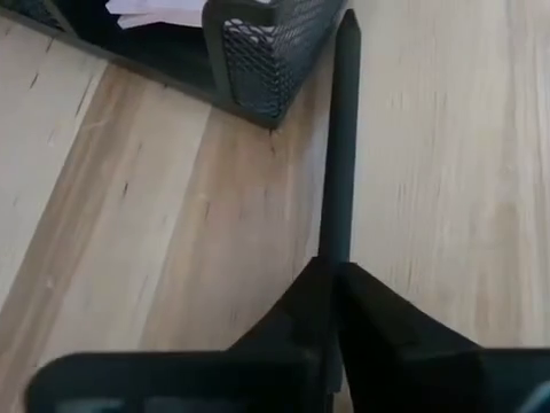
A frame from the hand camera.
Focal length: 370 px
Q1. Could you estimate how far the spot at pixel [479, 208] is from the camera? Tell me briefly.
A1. I'd say 11 cm.

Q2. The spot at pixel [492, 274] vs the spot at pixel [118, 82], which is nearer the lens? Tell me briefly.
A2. The spot at pixel [492, 274] sits closer.

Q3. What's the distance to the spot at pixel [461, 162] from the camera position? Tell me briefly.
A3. About 12 cm from the camera.

